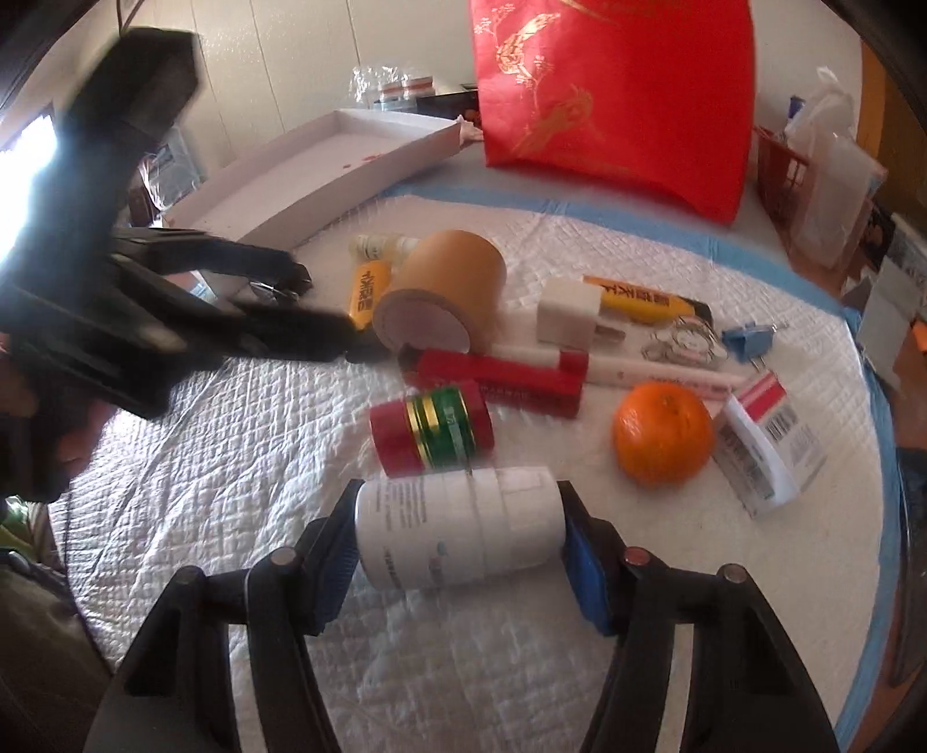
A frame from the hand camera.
What width must the gripper clear to close on the tan tape roll at (442, 296), in inches? Number only.
=> 1.8
Could you work out the distance between the tan tape roll at (442, 296) and the white pill bottle at (458, 526), in inches? Number only.
=> 3.3
Estimate the camera's range to the white pill bottle at (458, 526). Measure in inches. Number only.
=> 3.6
